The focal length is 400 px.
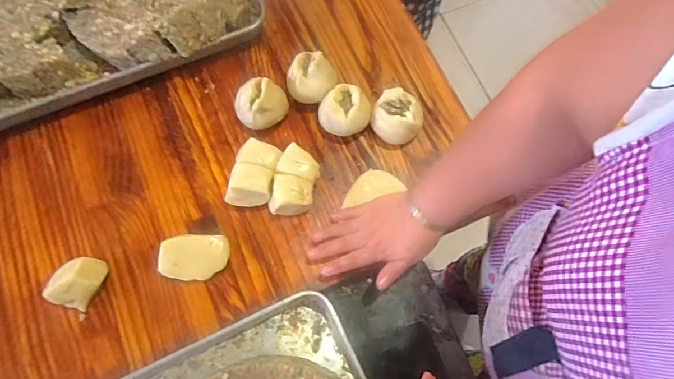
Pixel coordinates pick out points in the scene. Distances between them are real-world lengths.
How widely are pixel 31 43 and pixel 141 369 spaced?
500 millimetres

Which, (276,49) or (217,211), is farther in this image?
(276,49)

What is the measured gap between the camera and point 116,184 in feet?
1.901

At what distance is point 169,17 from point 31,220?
13.73 inches

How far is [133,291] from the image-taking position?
21.12 inches

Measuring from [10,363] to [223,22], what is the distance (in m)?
0.544

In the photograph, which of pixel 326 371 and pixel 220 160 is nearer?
pixel 326 371

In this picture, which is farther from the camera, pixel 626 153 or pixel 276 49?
pixel 276 49

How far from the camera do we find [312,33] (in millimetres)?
665

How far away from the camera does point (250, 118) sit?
569 mm

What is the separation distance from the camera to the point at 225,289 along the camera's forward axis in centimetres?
54.1

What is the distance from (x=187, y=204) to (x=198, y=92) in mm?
182

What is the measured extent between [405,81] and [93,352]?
0.588 m

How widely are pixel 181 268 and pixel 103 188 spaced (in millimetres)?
179

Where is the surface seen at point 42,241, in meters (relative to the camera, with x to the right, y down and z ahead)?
(-0.412, 0.073, 0.555)

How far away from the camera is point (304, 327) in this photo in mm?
555

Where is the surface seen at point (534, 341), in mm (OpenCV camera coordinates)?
(180, 139, 362)

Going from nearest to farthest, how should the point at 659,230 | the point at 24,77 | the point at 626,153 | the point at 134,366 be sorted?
the point at 659,230
the point at 626,153
the point at 134,366
the point at 24,77

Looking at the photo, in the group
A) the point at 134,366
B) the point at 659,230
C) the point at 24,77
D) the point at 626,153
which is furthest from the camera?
the point at 24,77

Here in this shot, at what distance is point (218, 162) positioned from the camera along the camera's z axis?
59.3 centimetres

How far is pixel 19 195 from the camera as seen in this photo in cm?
57.8

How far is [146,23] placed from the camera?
0.565m

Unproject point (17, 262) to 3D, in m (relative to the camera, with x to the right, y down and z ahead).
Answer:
(-0.442, 0.101, 0.547)
